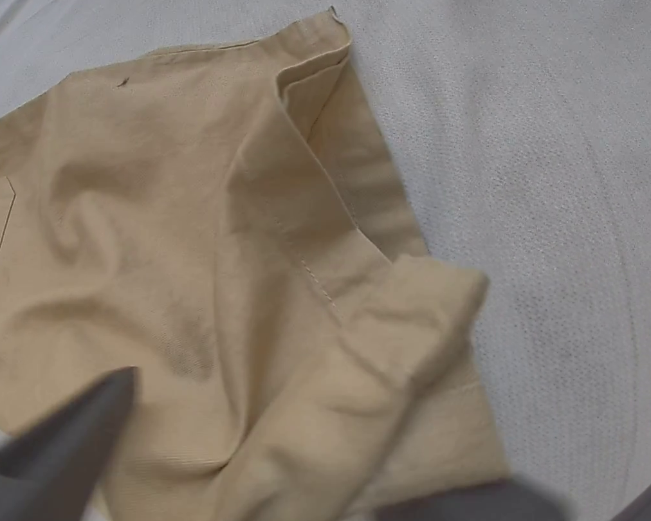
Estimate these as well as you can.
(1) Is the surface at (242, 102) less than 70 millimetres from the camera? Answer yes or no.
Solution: no
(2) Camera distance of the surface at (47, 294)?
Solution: From the viewpoint of this photo, the surface at (47, 294) is 140 millimetres away.
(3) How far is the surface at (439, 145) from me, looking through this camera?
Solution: The z-distance from the camera to the surface at (439, 145) is 140 millimetres.
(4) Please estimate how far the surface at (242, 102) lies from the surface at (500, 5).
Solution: The vector from the surface at (242, 102) to the surface at (500, 5) has a length of 154 millimetres.
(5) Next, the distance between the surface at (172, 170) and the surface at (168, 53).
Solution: The direct distance between the surface at (172, 170) and the surface at (168, 53) works out to 83 millimetres.
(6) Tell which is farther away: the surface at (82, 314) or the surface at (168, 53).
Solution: Checking the surface at (82, 314) against the surface at (168, 53), the farther from the camera turns out to be the surface at (168, 53).
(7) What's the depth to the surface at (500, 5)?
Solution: Along the camera's viewing axis, the surface at (500, 5) is 147 millimetres out.
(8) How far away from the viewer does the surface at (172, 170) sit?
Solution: From the viewpoint of this photo, the surface at (172, 170) is 149 millimetres away.
